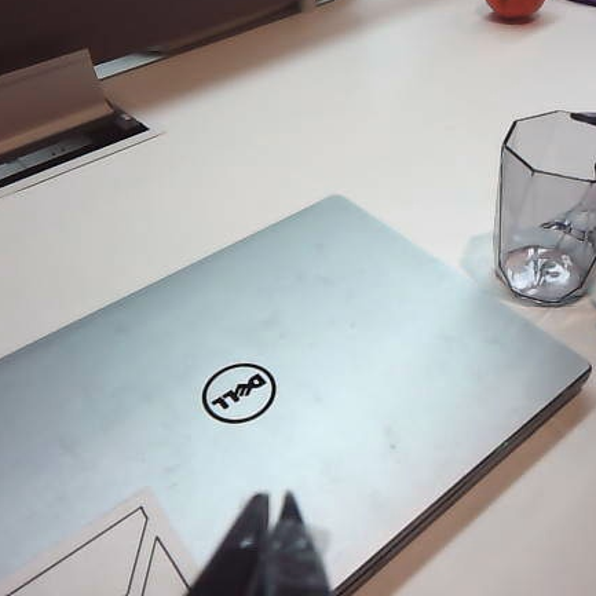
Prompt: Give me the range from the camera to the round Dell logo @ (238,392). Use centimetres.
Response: 34

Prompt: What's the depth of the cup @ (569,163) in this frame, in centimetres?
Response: 40

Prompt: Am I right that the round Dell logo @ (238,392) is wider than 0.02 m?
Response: Yep.

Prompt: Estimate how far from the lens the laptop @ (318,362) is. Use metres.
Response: 0.35

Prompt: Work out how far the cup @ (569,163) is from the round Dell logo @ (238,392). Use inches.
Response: 10

